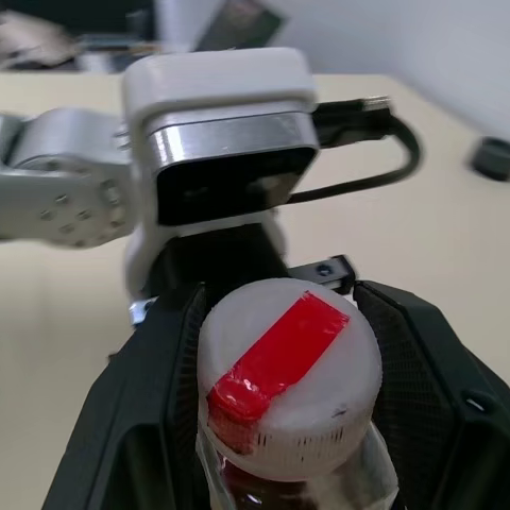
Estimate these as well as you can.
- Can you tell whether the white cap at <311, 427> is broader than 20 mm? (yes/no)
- Yes.
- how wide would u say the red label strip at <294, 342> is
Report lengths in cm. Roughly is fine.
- About 1 cm.
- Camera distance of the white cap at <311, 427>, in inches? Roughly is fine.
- Maybe 3 in.
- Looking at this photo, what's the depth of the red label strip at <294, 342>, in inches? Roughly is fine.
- 3 in or so.
